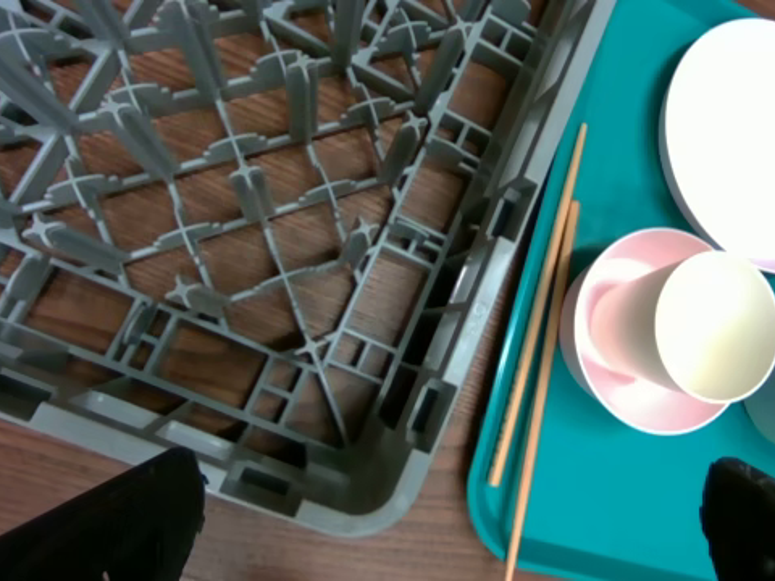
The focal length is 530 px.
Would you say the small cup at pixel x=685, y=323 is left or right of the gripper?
right
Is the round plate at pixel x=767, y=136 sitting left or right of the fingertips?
right
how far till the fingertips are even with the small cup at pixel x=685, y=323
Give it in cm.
15.9
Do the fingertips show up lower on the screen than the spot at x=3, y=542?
no
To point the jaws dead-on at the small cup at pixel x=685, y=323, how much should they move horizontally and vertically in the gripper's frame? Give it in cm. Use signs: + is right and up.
(11.6, -5.8)
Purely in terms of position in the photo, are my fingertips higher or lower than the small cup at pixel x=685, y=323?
lower
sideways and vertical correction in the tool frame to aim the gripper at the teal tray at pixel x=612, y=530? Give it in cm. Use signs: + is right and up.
(10.1, -21.2)
